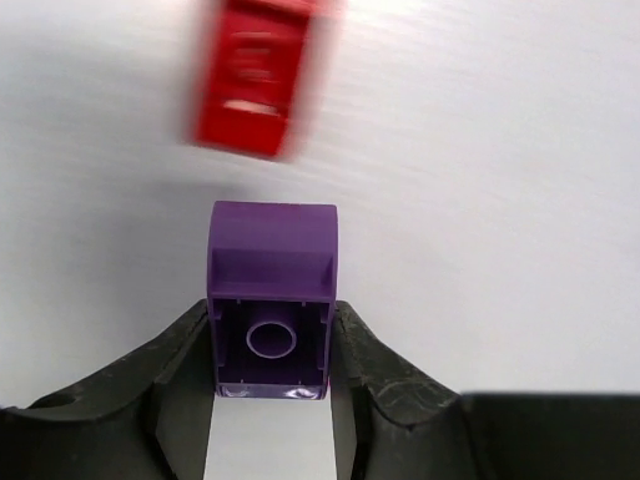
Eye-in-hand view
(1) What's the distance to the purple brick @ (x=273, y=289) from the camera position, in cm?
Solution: 12.0
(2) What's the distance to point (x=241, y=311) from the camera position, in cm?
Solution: 13.0
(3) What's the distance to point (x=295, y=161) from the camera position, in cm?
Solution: 17.7
